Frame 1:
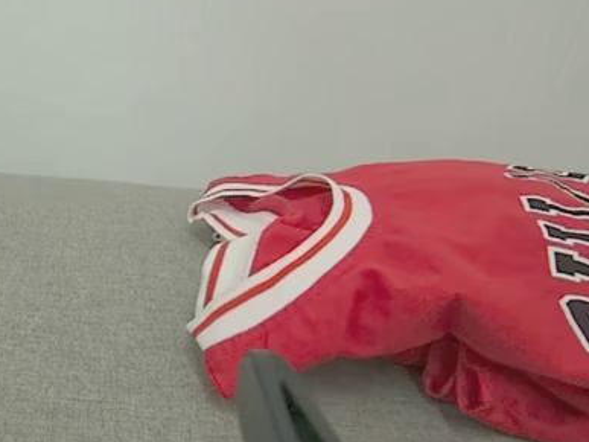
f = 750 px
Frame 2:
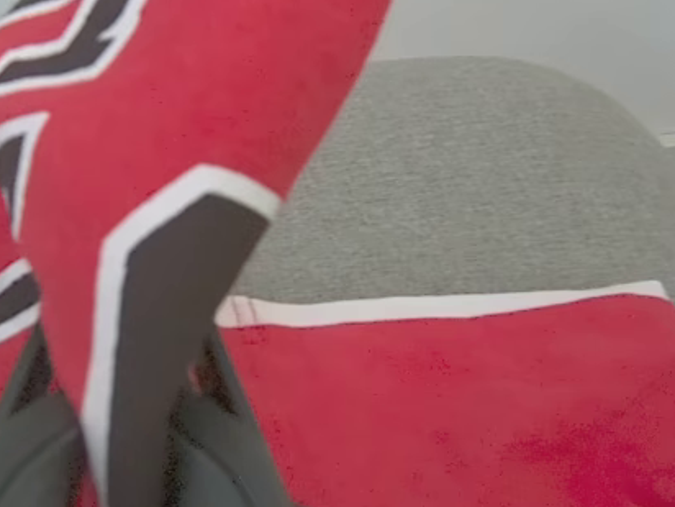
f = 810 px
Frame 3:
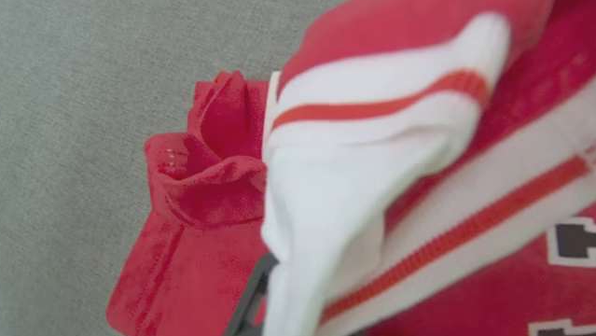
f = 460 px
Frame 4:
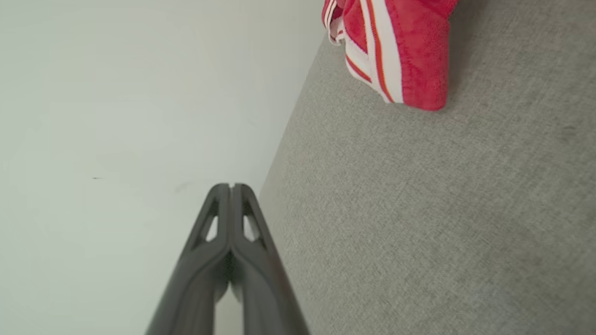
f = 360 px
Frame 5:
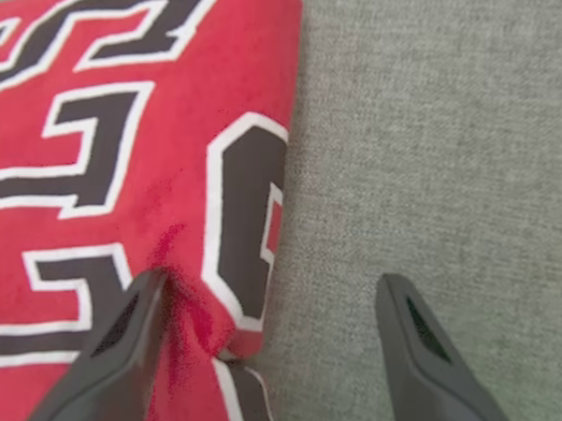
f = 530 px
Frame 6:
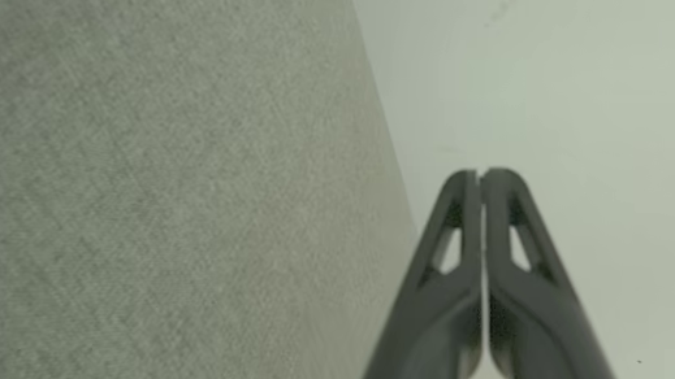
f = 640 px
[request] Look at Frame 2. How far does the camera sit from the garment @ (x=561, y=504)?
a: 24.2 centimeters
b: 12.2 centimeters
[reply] a: 24.2 centimeters
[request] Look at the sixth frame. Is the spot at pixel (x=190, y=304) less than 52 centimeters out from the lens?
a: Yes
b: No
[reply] a: Yes
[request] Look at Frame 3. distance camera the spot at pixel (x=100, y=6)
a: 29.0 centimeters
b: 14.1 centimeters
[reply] a: 29.0 centimeters
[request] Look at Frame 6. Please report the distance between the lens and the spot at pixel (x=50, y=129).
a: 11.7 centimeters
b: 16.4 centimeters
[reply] b: 16.4 centimeters
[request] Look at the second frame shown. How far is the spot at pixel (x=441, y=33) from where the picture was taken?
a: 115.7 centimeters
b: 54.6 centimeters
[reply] b: 54.6 centimeters
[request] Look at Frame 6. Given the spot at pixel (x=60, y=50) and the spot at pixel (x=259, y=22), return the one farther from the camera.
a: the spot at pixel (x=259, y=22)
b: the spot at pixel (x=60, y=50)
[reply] a: the spot at pixel (x=259, y=22)
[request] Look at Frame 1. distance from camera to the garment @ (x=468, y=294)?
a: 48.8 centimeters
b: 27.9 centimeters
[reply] b: 27.9 centimeters
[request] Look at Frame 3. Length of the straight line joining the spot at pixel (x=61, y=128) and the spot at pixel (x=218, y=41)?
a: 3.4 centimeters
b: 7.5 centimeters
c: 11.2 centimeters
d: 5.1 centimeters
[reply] c: 11.2 centimeters
